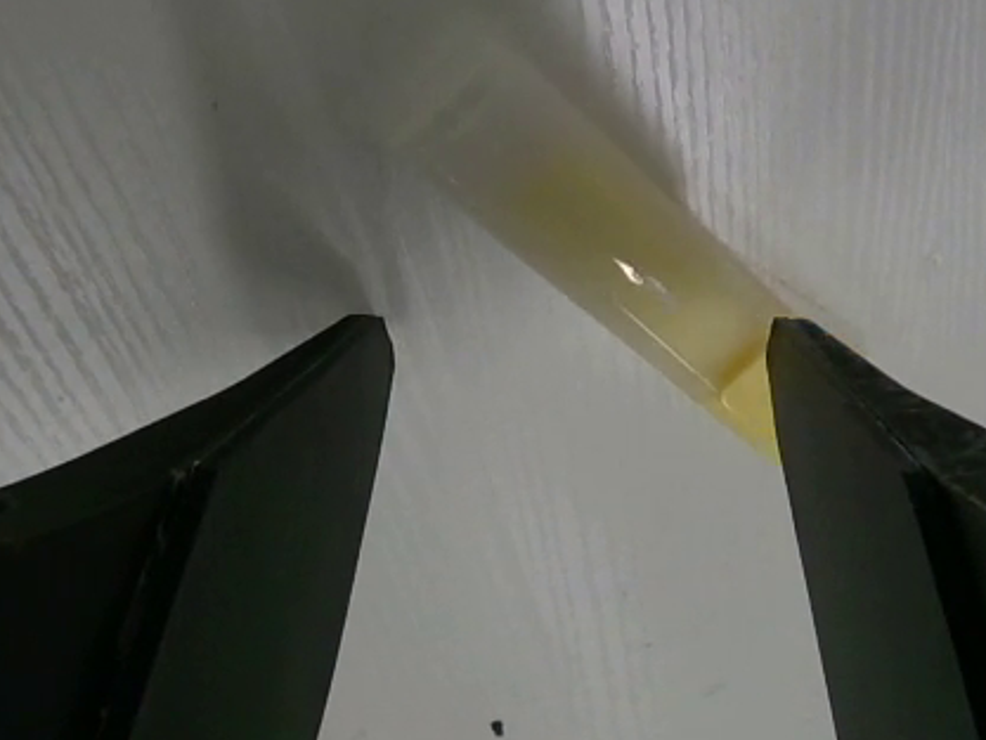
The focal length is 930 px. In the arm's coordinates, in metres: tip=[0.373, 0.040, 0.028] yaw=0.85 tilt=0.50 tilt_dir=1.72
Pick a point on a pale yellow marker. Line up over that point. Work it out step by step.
Pale yellow marker: pixel (471, 112)
Where the gripper would land: (553, 294)
Offset right in the image ≈ -0.012 m
Offset up in the image ≈ 0.035 m
Image right, in the arm's axes = (cos(yaw), sin(yaw)) = (cos(0.85), sin(0.85)) = (0.660, 0.751)
Image up, in the arm's axes = (-sin(yaw), cos(yaw)) = (-0.751, 0.660)
Move = offset right × image right + offset up × image up = -0.012 × (0.660, 0.751) + 0.035 × (-0.751, 0.660) = (-0.034, 0.014) m
New position = tip + move = (0.373, 0.040) + (-0.034, 0.014) = (0.339, 0.054) m
Distance to move = √((-0.034)² + 0.014²) = 0.037 m
Lined up already (within 0.02 m)? 0.037 ≥ 0.02, so no
